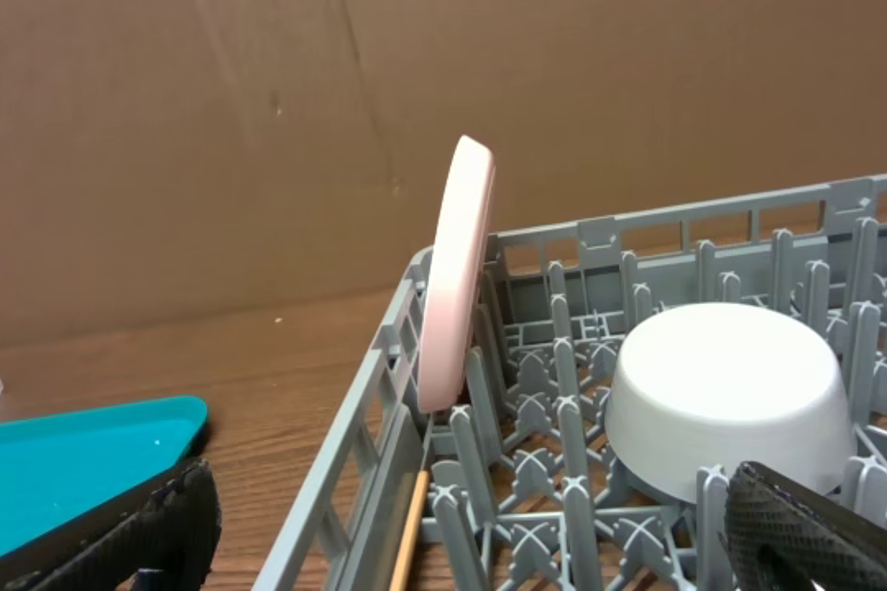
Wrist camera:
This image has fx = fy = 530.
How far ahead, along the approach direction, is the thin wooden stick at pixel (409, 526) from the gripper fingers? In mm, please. Roughly 140 mm ahead of the tips.
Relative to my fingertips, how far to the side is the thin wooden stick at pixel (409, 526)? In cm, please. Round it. About 3 cm to the left.
